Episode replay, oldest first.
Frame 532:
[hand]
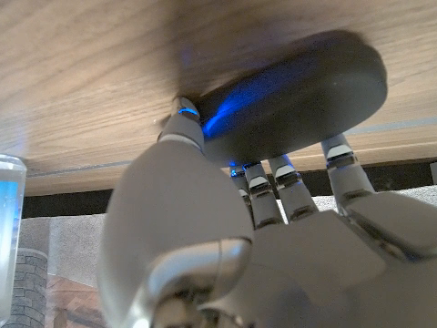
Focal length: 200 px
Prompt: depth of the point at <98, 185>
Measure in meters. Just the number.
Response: 0.54

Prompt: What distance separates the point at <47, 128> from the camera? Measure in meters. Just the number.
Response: 0.18

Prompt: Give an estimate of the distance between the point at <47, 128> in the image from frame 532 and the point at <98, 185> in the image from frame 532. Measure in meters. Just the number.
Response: 0.41

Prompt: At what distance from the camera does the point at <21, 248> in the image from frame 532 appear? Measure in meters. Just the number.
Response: 0.66

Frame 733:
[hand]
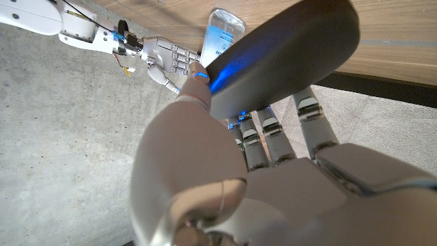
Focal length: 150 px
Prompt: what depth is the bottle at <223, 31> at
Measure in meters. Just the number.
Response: 0.38

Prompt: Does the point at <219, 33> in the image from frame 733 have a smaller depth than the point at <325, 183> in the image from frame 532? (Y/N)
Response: Y

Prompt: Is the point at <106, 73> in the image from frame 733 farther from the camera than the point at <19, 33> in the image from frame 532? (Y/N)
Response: Y

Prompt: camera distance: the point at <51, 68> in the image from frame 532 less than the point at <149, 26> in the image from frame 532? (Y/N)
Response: N

